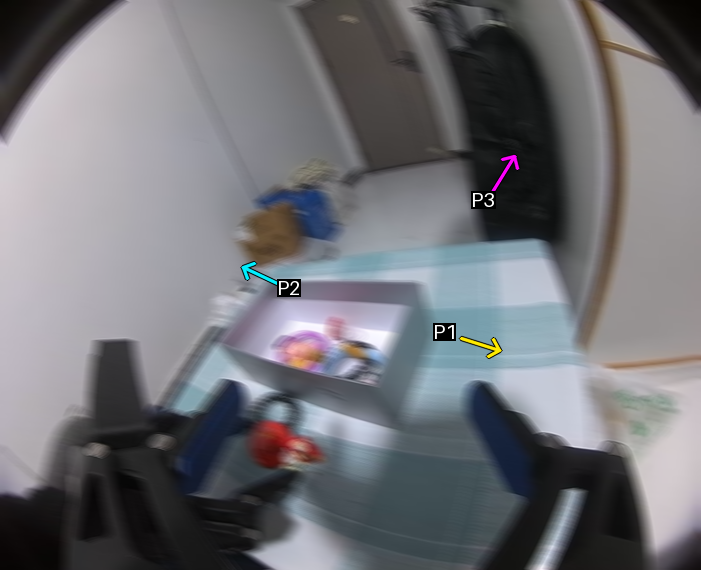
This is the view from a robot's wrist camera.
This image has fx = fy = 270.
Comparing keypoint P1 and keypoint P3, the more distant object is keypoint P3.
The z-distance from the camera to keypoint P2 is 1284 mm.
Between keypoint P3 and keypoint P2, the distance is 1269 mm.
